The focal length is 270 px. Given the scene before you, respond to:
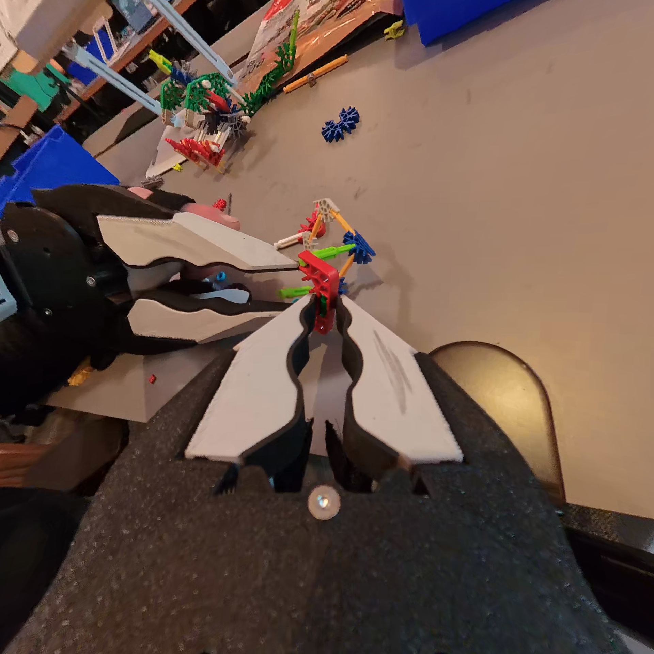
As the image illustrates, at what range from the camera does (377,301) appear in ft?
0.588

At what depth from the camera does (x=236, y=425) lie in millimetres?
70

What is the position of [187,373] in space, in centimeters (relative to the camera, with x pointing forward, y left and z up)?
(23.7, 12.0, -4.1)

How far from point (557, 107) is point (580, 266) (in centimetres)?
11.4

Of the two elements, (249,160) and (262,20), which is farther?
(262,20)

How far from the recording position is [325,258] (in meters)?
0.153

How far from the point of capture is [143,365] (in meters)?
0.271

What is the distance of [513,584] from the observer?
42 mm

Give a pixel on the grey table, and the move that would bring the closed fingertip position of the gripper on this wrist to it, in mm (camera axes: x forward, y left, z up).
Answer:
[495, 212], offset (12, -101, 54)

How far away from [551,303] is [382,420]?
12.0 centimetres

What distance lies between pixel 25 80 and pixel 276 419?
124.68 inches

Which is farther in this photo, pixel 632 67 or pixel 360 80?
pixel 360 80

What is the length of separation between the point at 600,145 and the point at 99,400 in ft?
1.454

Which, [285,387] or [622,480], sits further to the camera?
[622,480]

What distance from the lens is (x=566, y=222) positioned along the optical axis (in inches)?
5.69

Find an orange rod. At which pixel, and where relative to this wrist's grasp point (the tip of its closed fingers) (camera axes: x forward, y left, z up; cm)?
(315, 74), offset (16.9, 1.4, 28.1)

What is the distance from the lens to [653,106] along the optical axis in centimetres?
14.6

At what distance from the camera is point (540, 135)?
0.556ft

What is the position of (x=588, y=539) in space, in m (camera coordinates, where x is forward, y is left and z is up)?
(0.108, -0.103, -0.084)
